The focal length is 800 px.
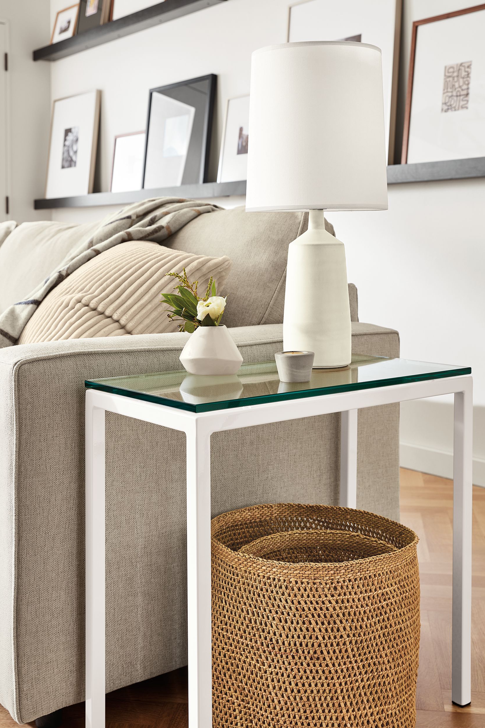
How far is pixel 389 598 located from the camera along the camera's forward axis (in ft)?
4.05

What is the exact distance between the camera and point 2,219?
5.07m

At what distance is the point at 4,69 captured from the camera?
16.4ft

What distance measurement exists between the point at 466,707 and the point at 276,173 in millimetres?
1004

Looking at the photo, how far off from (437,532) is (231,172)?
2055mm

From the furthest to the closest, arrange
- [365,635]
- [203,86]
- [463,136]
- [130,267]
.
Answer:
[203,86]
[463,136]
[130,267]
[365,635]

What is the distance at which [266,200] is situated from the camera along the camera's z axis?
54.1 inches

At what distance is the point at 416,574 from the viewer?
1.31 meters

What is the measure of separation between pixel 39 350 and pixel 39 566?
0.33 m

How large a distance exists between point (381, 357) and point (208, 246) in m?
0.56

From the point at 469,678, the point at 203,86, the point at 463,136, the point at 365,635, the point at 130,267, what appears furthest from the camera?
the point at 203,86

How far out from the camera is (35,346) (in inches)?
49.3

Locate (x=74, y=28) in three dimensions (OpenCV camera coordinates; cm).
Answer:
(-102, -203, 479)

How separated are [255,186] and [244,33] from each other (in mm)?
2599

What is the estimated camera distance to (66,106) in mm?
4965

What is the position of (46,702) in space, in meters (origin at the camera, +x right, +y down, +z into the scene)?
(-0.31, 0.53, 1.26)

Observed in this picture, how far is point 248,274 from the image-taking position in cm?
178

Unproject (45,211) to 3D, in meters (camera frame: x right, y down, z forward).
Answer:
(-1.29, -0.99, 5.17)

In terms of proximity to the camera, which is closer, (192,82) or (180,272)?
(180,272)

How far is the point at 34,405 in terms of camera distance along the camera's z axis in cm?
120

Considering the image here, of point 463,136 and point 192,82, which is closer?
point 463,136

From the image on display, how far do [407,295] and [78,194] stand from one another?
251 centimetres

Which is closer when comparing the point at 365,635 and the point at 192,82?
the point at 365,635
